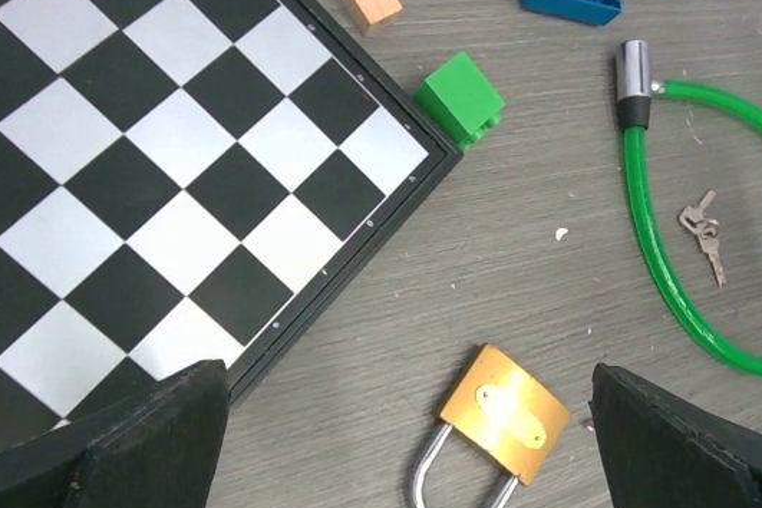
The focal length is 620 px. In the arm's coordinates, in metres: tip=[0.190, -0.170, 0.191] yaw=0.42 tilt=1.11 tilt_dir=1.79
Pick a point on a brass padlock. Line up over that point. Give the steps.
Brass padlock: at (501, 408)
Going straight down, the gripper lands at: (280, 402)
Offset right in the picture: about 0.115 m
Offset up in the picture: about -0.002 m
Picture right, in the arm's axes = (cos(yaw), sin(yaw)) = (cos(0.42), sin(0.42)) = (0.913, 0.408)
Picture up, in the arm's axes = (-sin(yaw), cos(yaw)) = (-0.408, 0.913)
Move = offset right * picture right + offset up * picture up = 0.115 * (0.913, 0.408) + (-0.002) * (-0.408, 0.913) = (0.106, 0.045) m
New position = tip + move = (0.190, -0.170) + (0.106, 0.045) = (0.296, -0.125) m
Distance to move = sqrt(0.106^2 + 0.045^2) = 0.115 m
Lined up to begin with (within 0.02 m)? 0.115 >= 0.02, so no
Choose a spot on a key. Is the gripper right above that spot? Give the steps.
Key: at (708, 241)
Going straight down, the gripper lands at: (280, 402)
Offset right in the picture: about 0.285 m
Offset up in the picture: about 0.113 m
Picture right, in the arm's axes = (cos(yaw), sin(yaw)) = (cos(0.42), sin(0.42)) = (0.913, 0.408)
Picture up, in the arm's axes = (-sin(yaw), cos(yaw)) = (-0.408, 0.913)
Move = offset right * picture right + offset up * picture up = 0.285 * (0.913, 0.408) + 0.113 * (-0.408, 0.913) = (0.214, 0.219) m
New position = tip + move = (0.190, -0.170) + (0.214, 0.219) = (0.404, 0.049) m
Distance to move = sqrt(0.214^2 + 0.219^2) = 0.306 m
Lined up (within 0.02 m)? 0.306 >= 0.02, so no
